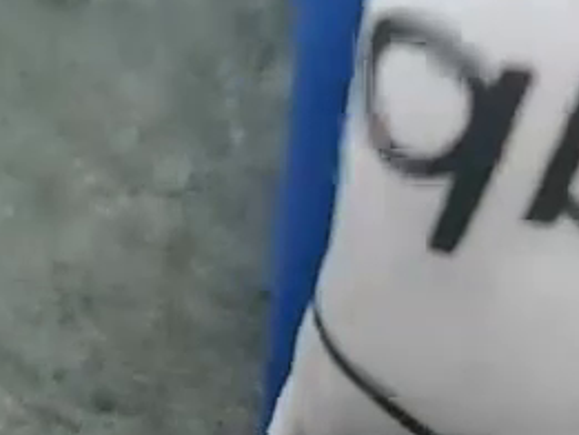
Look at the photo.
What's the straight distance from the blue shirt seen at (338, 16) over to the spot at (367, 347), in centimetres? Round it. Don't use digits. four centimetres
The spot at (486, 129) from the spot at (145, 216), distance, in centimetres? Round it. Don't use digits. four centimetres
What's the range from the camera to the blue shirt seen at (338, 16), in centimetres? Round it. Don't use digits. ten centimetres
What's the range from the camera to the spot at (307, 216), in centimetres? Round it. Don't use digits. eleven centimetres
